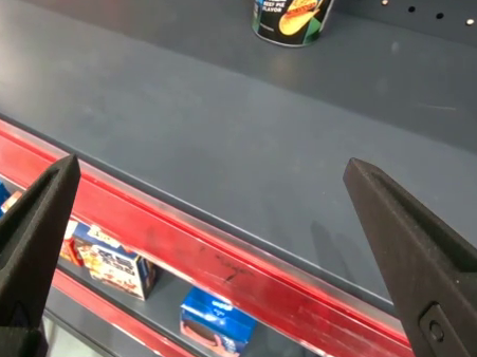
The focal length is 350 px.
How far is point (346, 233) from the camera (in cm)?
19.9
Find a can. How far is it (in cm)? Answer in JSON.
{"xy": [291, 10], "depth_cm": 28.2}
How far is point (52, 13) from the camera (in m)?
0.33
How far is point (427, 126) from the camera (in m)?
0.25
